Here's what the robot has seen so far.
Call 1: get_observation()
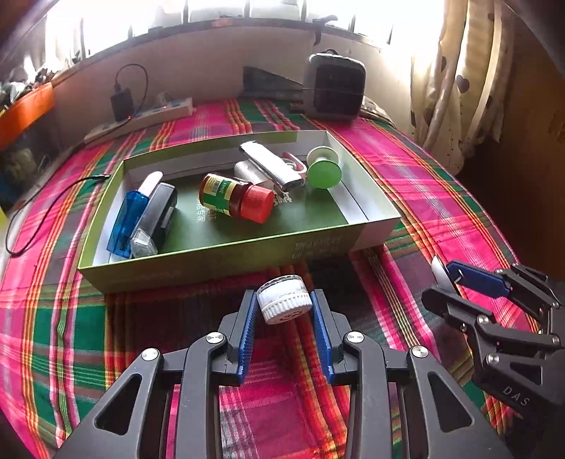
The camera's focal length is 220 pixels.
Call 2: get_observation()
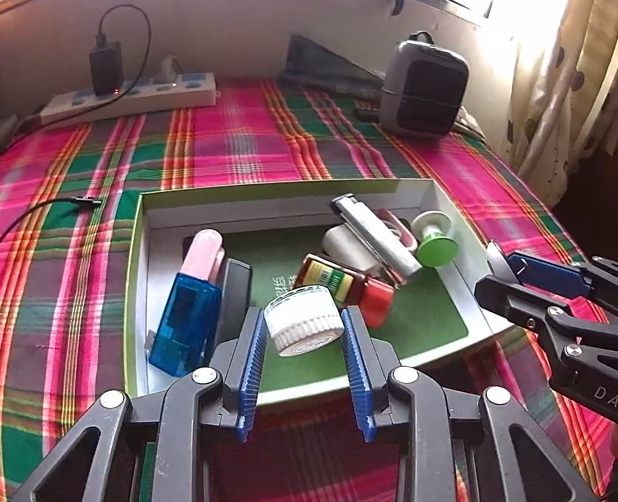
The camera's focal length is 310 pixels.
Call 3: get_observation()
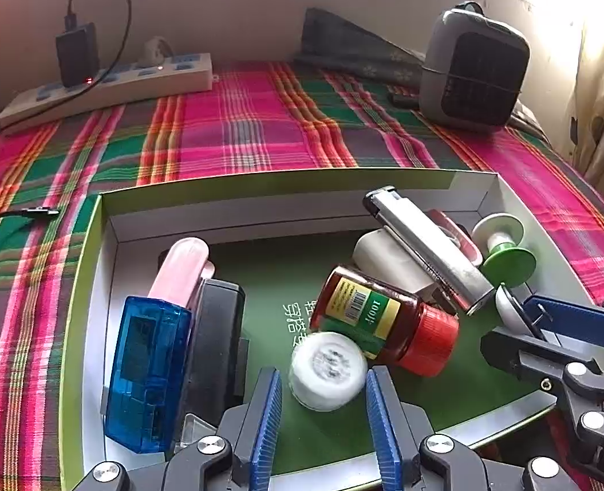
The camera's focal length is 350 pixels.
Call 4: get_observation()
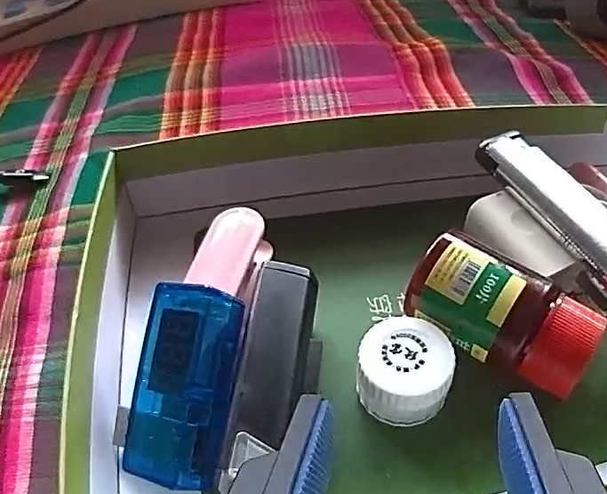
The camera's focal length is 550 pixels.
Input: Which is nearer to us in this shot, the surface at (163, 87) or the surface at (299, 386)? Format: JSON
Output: {"result": "surface at (299, 386)"}
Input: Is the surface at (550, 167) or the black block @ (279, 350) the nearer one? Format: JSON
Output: {"result": "black block @ (279, 350)"}
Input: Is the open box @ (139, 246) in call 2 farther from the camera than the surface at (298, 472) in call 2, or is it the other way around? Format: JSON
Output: {"result": "open box @ (139, 246) in call 2"}
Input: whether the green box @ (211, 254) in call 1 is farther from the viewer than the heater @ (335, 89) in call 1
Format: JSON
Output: {"result": false}
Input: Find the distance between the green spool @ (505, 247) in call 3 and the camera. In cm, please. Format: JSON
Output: {"result_cm": 17.0}
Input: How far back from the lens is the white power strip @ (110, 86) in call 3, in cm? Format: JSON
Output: {"result_cm": 30.5}
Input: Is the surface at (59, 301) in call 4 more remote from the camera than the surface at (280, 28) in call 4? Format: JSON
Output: {"result": false}
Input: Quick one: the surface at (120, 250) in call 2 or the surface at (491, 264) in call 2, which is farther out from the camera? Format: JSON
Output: {"result": "surface at (120, 250) in call 2"}
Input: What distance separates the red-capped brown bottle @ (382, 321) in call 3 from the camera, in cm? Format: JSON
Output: {"result_cm": 12.6}
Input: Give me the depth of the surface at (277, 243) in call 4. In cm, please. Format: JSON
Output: {"result_cm": 20.4}
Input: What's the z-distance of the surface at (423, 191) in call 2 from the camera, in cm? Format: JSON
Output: {"result_cm": 26.4}
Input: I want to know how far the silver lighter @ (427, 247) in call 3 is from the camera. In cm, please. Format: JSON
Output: {"result_cm": 15.6}
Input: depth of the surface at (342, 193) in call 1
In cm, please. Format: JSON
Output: {"result_cm": 21.3}
